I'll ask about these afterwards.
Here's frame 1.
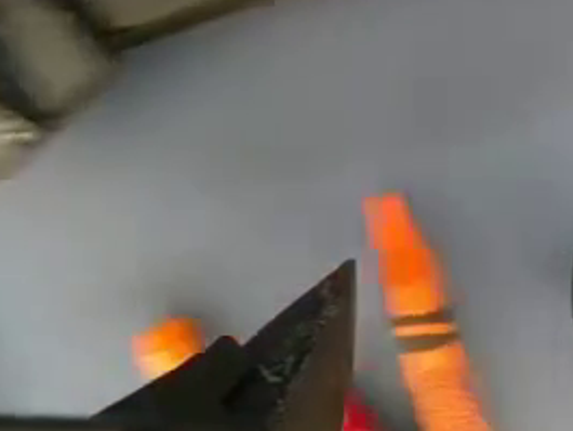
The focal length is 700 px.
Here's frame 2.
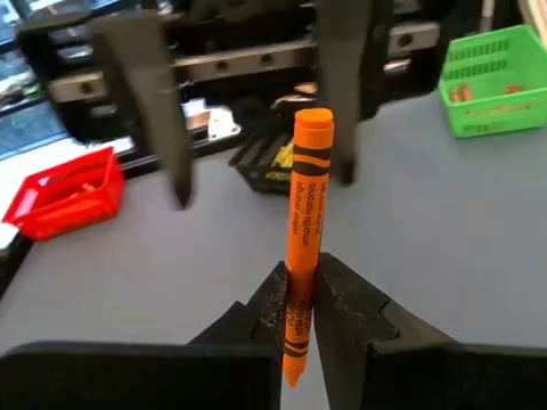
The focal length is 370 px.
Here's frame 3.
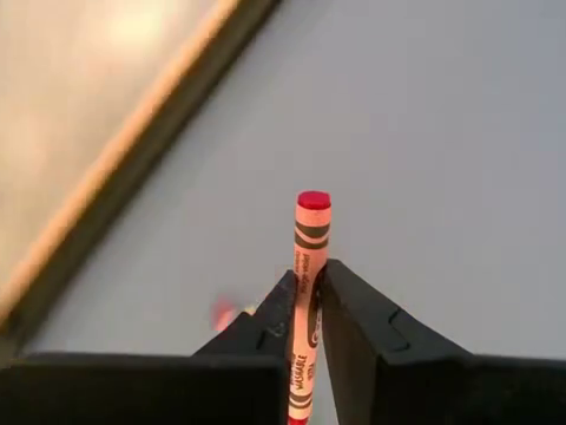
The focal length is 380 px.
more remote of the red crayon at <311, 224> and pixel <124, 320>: pixel <124, 320>
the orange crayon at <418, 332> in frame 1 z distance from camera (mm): 112
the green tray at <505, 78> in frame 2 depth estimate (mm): 503
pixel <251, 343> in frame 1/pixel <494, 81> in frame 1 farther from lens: pixel <494, 81> in frame 1
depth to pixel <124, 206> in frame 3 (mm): 253
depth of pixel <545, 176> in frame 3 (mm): 240
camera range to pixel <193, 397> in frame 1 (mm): 66
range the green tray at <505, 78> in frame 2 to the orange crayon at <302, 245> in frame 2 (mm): 541
